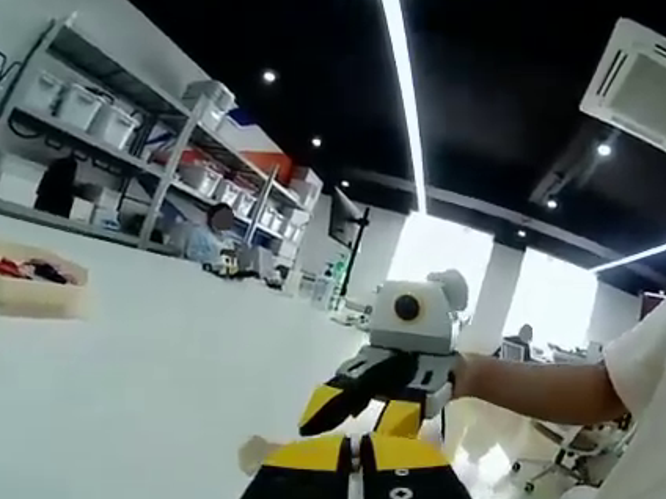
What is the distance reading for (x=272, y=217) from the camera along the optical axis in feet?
13.99

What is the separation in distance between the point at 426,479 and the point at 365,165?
5354 mm

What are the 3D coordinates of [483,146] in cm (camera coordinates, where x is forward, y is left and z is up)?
(349.2, -172.8, 125.3)

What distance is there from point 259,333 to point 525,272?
18.303ft

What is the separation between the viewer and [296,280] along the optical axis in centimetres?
155.6

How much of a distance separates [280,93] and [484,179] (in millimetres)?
2935

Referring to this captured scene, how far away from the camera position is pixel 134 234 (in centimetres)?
261.2

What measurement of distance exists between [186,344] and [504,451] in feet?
9.18

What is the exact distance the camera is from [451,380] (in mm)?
257

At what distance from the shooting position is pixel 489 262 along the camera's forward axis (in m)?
5.23

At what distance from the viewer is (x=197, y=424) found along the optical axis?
19.6 cm

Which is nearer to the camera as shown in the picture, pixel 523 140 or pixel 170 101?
pixel 170 101

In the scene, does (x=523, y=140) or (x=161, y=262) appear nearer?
(x=161, y=262)

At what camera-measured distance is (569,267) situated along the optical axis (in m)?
4.72

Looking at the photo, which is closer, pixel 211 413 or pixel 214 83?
pixel 211 413

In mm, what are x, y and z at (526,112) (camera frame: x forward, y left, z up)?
(2554, -1785, 1359)

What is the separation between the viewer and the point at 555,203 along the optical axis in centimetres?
386.4
